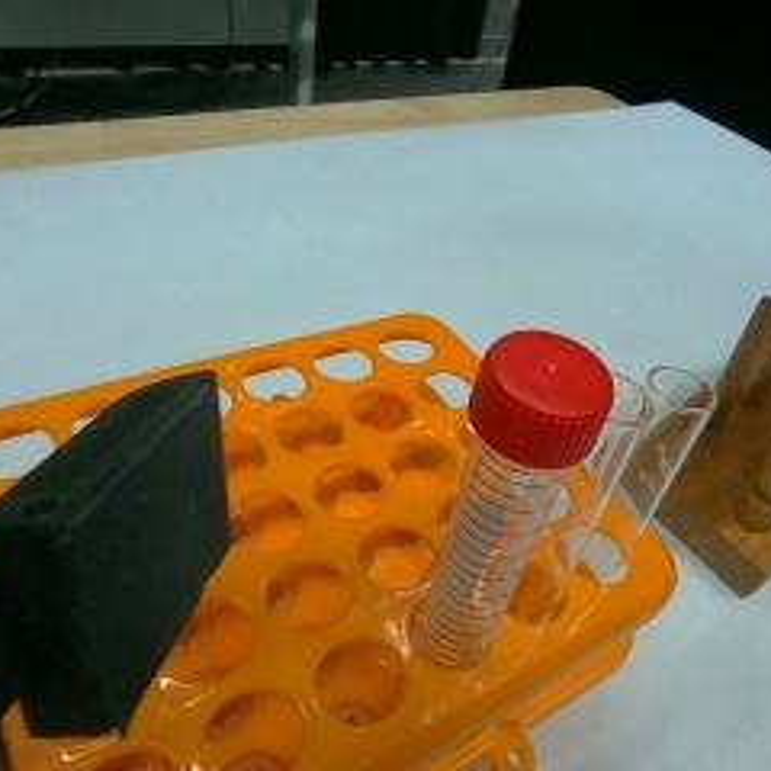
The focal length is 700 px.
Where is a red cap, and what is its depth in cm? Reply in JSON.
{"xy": [541, 403], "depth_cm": 9.9}
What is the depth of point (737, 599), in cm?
23.2
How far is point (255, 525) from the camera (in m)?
0.17
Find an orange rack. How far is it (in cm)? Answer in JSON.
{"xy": [293, 685], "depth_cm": 13.6}
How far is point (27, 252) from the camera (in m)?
0.30
